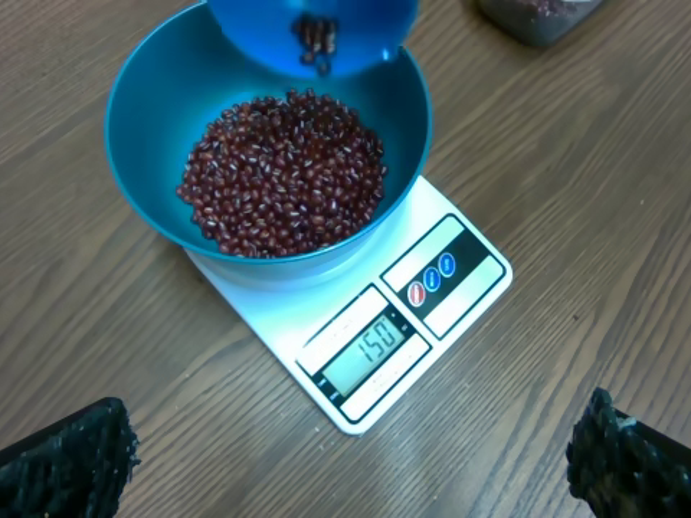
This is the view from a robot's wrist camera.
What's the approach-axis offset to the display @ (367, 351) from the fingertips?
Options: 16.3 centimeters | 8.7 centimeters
16.3 centimeters
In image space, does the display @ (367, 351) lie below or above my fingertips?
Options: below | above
above
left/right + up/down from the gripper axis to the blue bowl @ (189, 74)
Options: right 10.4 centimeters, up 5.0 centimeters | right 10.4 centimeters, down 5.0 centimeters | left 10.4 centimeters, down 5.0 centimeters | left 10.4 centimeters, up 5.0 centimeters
left 10.4 centimeters, up 5.0 centimeters
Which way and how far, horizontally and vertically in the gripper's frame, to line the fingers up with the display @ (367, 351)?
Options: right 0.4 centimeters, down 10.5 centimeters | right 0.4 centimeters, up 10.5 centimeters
right 0.4 centimeters, down 10.5 centimeters
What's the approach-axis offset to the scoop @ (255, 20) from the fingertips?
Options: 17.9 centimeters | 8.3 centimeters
17.9 centimeters
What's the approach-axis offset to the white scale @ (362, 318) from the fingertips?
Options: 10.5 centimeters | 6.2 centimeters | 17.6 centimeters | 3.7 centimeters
17.6 centimeters
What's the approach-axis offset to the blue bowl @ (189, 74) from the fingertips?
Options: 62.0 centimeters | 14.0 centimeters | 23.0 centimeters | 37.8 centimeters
23.0 centimeters
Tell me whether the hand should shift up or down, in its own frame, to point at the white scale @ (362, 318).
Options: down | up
down
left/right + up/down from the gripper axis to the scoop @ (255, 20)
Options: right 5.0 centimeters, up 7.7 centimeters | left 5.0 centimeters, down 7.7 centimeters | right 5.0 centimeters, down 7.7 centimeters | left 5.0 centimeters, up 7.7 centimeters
left 5.0 centimeters, up 7.7 centimeters
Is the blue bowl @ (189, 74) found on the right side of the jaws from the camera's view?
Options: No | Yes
No
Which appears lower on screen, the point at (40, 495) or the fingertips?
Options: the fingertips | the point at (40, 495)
the point at (40, 495)
